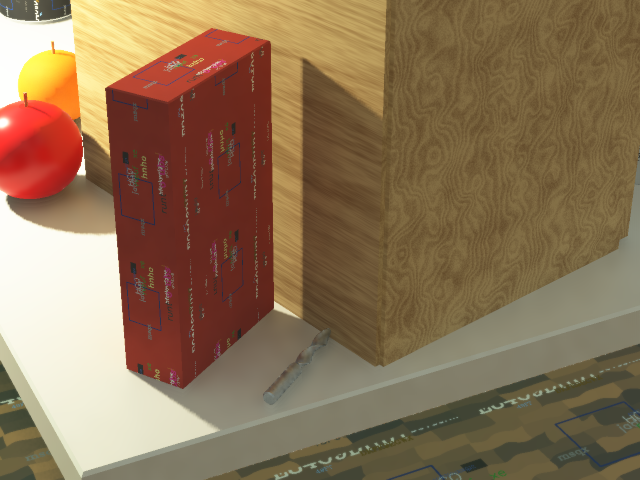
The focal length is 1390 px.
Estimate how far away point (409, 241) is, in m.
0.776
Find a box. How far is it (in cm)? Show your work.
Pixel: (193, 202)
Edge pixels: (187, 41), (193, 379)
Size in the image = sqrt((193 - 187)^2 + (379 - 41)^2) = 338 px
Actual size: about 19.0 cm
Distance = focal length * actual size / size in the image = 1390 * 19.0 / 338 = 78.1 cm
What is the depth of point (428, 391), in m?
0.809
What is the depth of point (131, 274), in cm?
76.4
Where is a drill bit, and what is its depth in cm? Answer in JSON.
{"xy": [295, 368], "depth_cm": 78.9}
